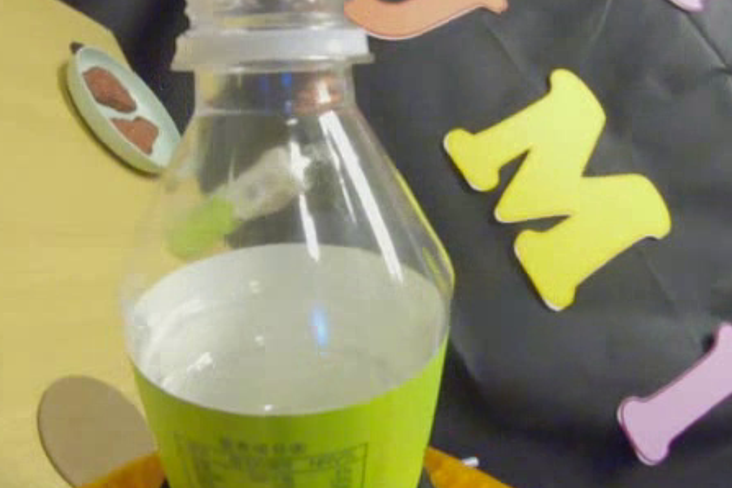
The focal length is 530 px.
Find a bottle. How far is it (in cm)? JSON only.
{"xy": [287, 272], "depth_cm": 8.3}
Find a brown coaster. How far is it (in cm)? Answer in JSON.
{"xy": [90, 424], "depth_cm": 30.9}
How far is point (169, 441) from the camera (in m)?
0.09
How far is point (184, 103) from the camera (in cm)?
79.5
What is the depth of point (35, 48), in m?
0.58
